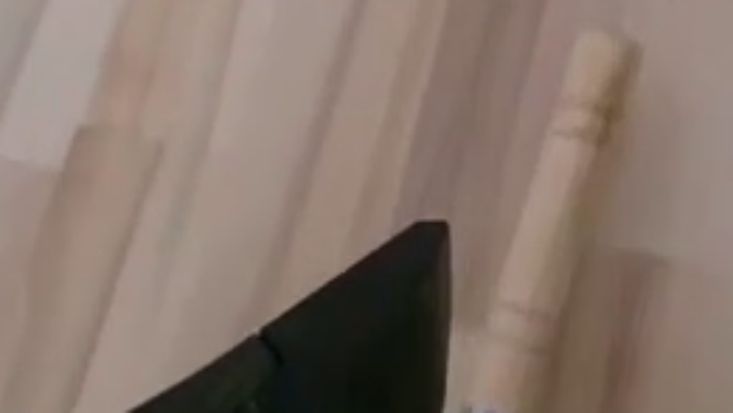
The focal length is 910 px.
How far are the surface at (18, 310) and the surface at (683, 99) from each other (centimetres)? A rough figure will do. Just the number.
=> 18
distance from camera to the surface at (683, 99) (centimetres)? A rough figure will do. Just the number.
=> 22
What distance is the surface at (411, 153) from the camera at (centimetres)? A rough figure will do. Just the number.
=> 24
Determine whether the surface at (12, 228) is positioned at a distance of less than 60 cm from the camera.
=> Yep.
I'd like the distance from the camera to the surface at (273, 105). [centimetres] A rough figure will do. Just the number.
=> 25
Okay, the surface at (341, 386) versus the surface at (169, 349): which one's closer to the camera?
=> surface at (341, 386)
